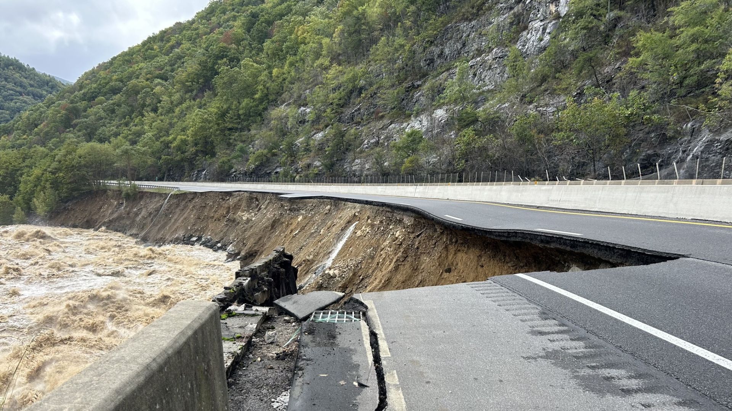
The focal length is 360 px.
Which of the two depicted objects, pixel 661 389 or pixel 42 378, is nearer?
pixel 661 389

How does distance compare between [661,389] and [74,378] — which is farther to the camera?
[661,389]

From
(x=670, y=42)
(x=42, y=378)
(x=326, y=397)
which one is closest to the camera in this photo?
(x=326, y=397)

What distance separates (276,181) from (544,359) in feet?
206

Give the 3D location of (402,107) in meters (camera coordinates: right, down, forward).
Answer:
(5.76, -15.68, 57.03)

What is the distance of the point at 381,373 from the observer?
348cm

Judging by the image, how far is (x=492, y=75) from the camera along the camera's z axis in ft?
158

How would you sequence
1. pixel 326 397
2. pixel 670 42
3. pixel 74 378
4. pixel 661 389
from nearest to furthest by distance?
pixel 74 378
pixel 661 389
pixel 326 397
pixel 670 42

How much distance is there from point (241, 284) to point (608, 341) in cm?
649

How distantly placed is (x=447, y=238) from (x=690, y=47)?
29297mm

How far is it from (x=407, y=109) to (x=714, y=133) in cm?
3833

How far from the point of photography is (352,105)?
216 feet

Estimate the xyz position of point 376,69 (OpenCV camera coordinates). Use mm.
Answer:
(2001, -26082, 68125)

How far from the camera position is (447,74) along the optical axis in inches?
2148

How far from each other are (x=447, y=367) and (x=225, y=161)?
80273 millimetres

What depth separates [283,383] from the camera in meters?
4.10

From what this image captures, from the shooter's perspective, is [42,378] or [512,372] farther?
[42,378]

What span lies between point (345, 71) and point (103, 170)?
4825 cm

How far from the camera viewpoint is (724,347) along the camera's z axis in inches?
126

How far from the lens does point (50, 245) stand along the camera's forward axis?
1246 inches

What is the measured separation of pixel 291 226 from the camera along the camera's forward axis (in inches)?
985

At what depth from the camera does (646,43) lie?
93.6ft

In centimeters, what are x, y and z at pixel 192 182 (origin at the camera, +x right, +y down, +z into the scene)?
(-3557, -465, 7312)
